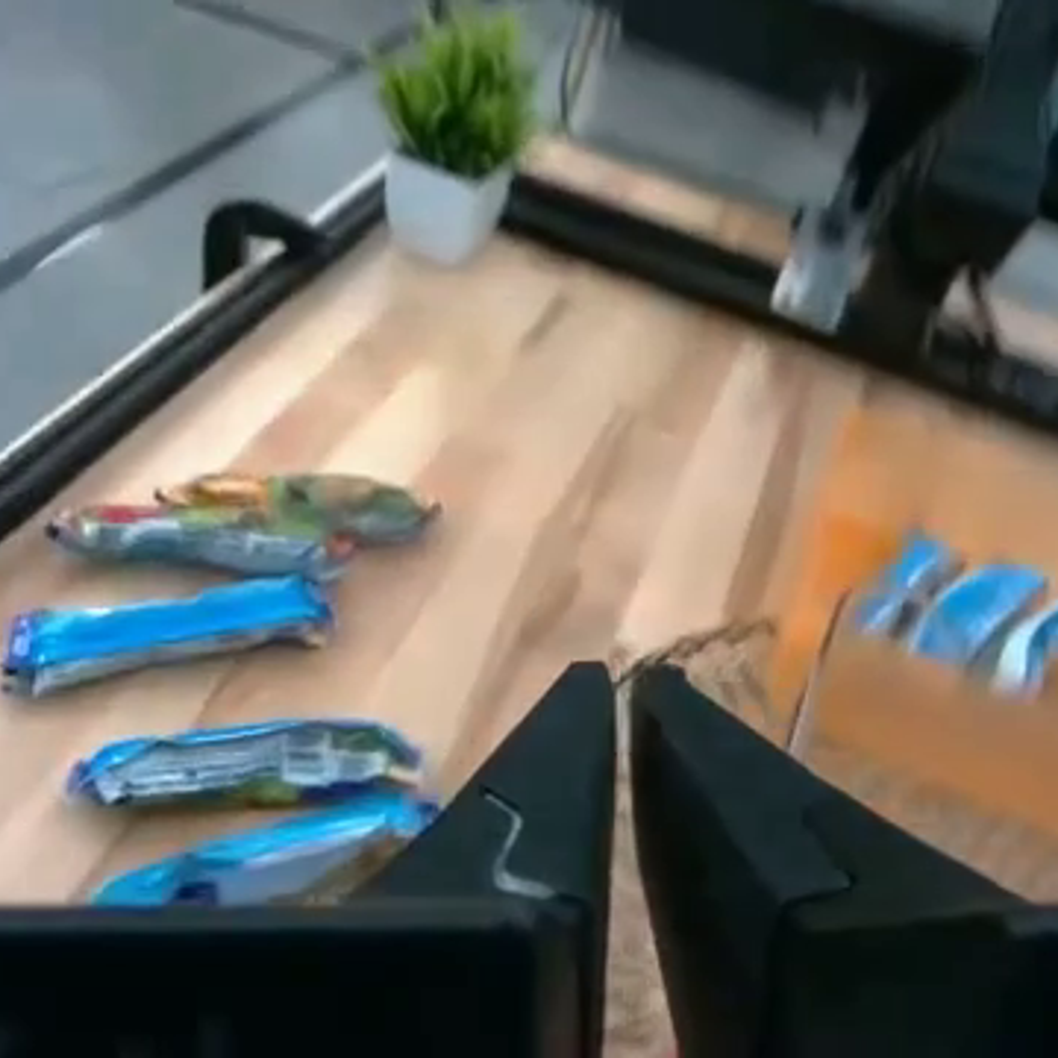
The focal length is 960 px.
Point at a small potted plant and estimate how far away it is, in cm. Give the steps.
Pixel: (456, 86)
Edges: (395, 138), (527, 138)
Size in the image = 527 - 395 = 132 px
Physical size: about 8.5 cm
Depth = focal length * physical size / size in the image = 960 * 8.5 / 132 = 61.8 cm
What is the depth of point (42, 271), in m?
1.91
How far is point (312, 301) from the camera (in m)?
0.60
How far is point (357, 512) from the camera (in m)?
0.46
